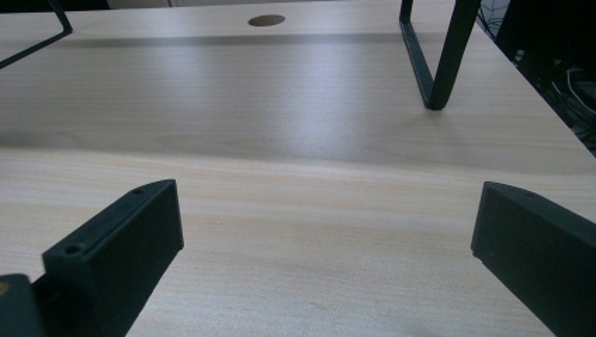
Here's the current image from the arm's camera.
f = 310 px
> If I'm looking through this camera, how far away is the spot at pixel (502, 108)? (in millimetres) A rough figure will do. Spell it out.
two hundred sixty-six millimetres
> Give me the depth of the spot at pixel (217, 270). (in millimetres) A rough figure will do. Spell it out.
one hundred seventy-one millimetres
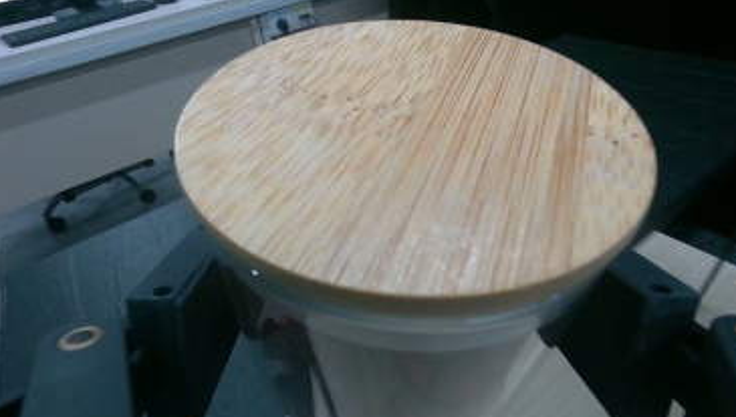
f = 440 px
> If I'm looking through this camera, how far away is the spot at pixel (81, 29)? (in millimetres) A rough figure will do. Spell it out.
one thousand three hundred ninety-two millimetres
> Give me the depth of the spot at pixel (37, 206). (in millimetres) A rough figure will do. Spell it out.
one thousand nine hundred eighty millimetres
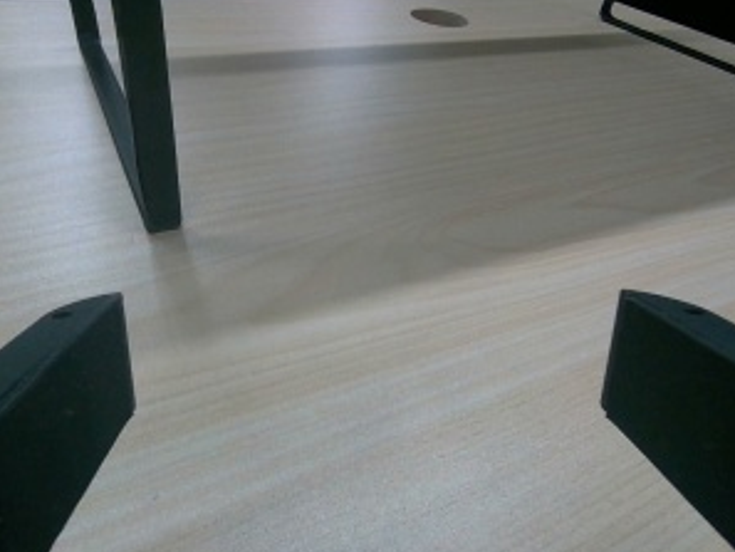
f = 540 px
> If I'm looking through this camera, how far away is the spot at pixel (167, 360)? (in millimetres) A rough figure will do. Spell it out.
one hundred seventy-six millimetres
> Give me the depth of the spot at pixel (387, 441). (in millimetres) A rough figure will do. Spell it out.
one hundred sixty-seven millimetres
